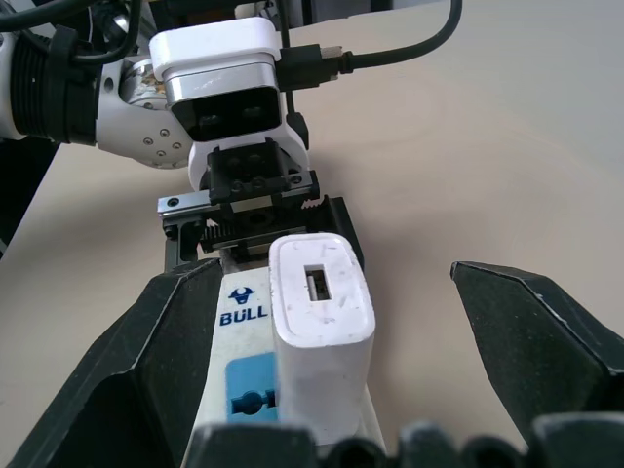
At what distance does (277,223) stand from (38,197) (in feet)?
0.780

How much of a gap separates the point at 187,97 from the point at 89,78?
11.8cm

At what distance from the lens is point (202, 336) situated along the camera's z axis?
8.9cm

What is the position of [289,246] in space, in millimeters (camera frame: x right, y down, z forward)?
(-6, 4, 129)

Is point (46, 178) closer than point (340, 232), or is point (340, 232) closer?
point (340, 232)

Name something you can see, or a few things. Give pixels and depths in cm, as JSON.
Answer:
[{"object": "small white boxy charger", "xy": [321, 336], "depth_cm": 10.5}]

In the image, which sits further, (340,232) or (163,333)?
(340,232)

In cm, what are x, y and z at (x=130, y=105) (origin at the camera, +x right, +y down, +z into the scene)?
(-10.5, -7.6, 22.7)

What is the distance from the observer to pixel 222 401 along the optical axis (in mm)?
141

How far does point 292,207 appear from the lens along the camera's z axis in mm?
197

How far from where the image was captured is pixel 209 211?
18.5 centimetres

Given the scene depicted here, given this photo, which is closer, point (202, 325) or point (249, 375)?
point (202, 325)

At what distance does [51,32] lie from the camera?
0.218 metres

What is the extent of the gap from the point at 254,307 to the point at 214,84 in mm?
91

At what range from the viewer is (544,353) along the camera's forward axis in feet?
0.225

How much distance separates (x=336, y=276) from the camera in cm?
12.0

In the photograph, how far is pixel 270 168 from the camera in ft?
0.595
